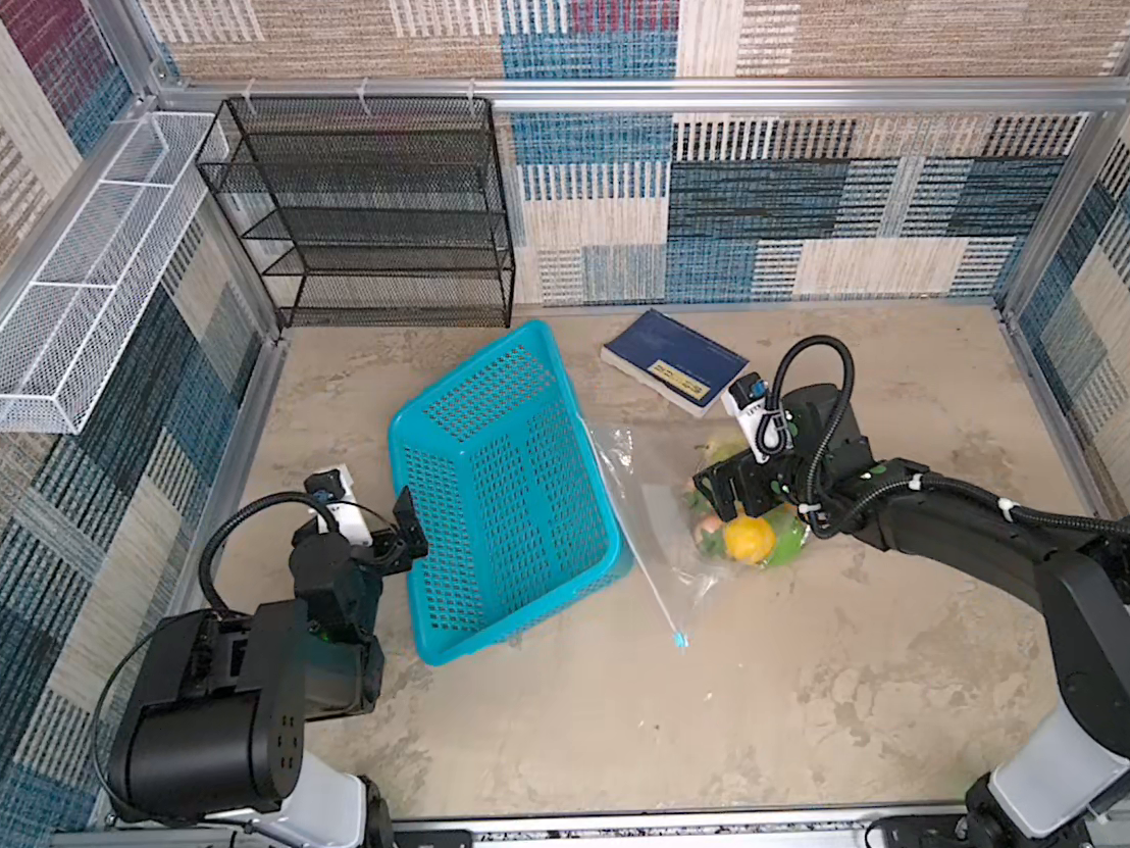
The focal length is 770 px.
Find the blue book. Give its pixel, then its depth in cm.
(674, 360), 114.5 cm
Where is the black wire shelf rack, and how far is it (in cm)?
(352, 212), 111.8 cm
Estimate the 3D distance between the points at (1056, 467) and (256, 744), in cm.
100.2
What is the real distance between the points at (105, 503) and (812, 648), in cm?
81.1
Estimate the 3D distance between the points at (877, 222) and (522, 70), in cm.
56.5
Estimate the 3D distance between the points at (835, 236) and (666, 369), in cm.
33.6
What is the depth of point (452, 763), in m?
0.816
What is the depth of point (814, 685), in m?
0.865
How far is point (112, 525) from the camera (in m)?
0.878
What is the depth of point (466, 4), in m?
0.884
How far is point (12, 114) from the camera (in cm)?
73.7
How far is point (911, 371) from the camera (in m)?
1.165
